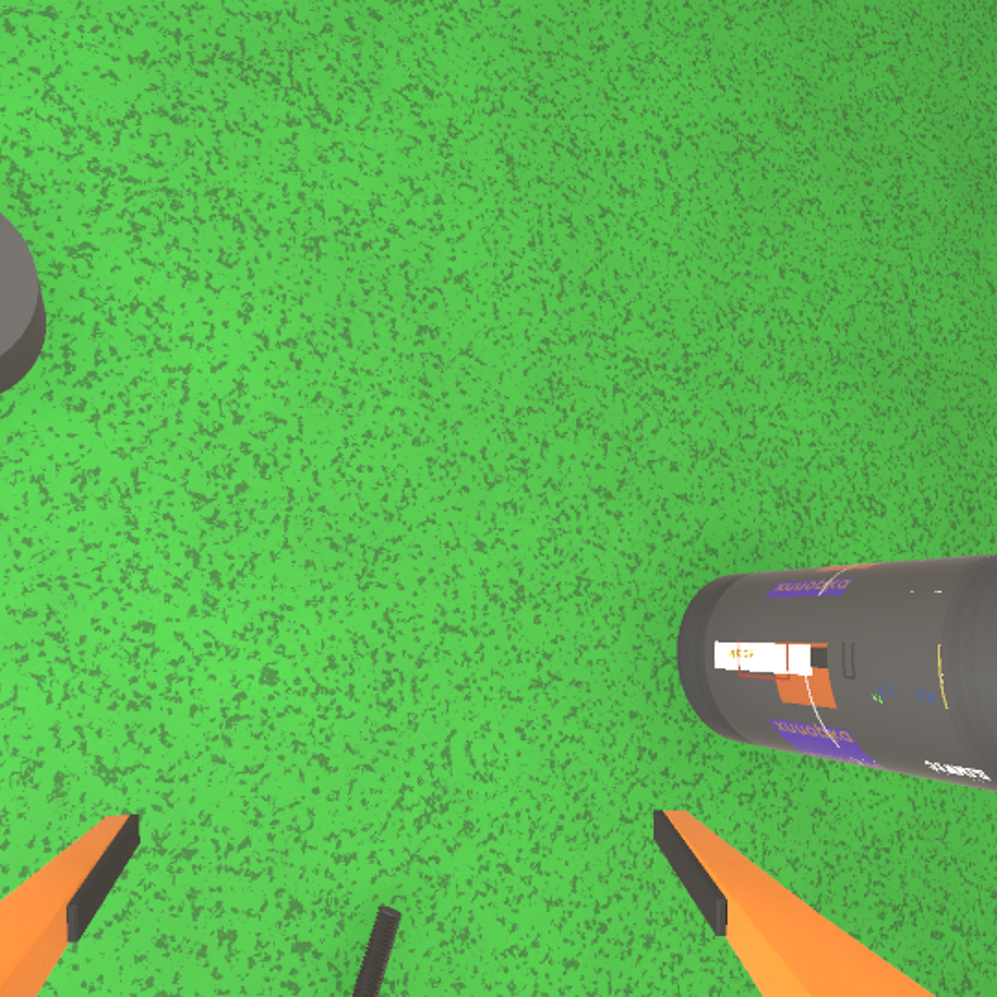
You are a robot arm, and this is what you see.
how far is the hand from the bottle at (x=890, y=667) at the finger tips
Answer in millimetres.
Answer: approx. 154 millimetres
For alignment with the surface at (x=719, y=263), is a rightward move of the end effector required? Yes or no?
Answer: yes
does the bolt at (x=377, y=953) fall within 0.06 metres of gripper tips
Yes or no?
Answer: no
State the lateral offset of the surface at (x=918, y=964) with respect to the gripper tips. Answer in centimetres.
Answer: right 21.3 centimetres
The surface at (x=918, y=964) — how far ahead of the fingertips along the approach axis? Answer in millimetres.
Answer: approx. 156 millimetres
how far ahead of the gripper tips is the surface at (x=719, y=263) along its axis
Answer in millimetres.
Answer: approx. 199 millimetres
